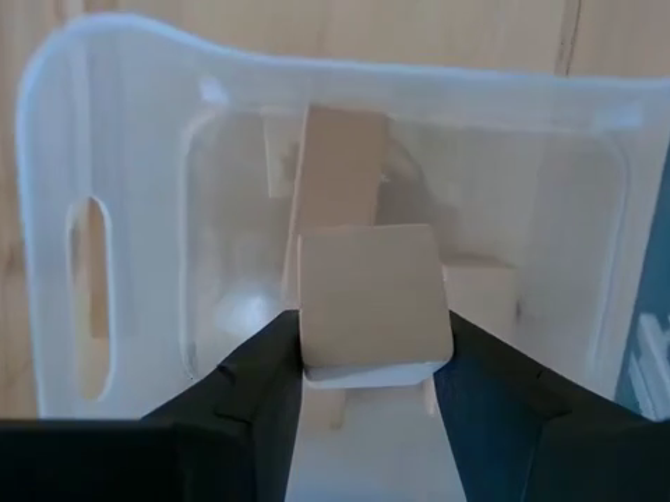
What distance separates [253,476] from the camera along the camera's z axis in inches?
2.21

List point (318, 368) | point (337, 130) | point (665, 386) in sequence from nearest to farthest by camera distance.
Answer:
point (318, 368), point (337, 130), point (665, 386)

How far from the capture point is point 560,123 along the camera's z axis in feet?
0.580

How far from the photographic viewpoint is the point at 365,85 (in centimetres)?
17.2

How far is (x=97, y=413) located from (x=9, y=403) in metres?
0.037

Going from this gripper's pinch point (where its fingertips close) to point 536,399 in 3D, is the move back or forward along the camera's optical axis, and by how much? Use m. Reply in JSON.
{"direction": "back", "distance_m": 0.043}

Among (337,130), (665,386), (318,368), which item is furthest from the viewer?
(665,386)

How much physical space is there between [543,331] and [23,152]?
22.0 centimetres

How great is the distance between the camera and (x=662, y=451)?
1.72 inches

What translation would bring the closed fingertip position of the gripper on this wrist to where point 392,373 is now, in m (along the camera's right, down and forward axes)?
(0.003, 0.005, -0.017)

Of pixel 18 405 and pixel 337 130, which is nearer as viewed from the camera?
pixel 337 130

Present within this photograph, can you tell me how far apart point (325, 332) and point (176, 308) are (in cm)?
11.4

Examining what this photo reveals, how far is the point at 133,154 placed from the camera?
0.173 m

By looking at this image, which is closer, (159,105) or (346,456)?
(159,105)

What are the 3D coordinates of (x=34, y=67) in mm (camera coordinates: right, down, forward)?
(-112, -68, 165)

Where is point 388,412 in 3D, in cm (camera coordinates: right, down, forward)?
(2.3, 6.9, 19.4)

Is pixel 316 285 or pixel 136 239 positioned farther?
pixel 136 239

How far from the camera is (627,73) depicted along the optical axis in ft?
0.574

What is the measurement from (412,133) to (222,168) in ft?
0.244

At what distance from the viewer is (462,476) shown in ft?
0.284

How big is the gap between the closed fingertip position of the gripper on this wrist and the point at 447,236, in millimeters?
85

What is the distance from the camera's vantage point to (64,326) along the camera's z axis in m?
0.184

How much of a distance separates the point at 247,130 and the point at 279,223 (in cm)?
3.8

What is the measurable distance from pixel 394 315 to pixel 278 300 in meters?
0.094

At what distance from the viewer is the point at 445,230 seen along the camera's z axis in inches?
7.14

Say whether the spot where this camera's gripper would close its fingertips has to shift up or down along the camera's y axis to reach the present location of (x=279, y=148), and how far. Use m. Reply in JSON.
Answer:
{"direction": "up", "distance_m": 0.059}

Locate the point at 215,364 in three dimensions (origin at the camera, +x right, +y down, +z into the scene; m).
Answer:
(-0.049, 0.047, 0.186)
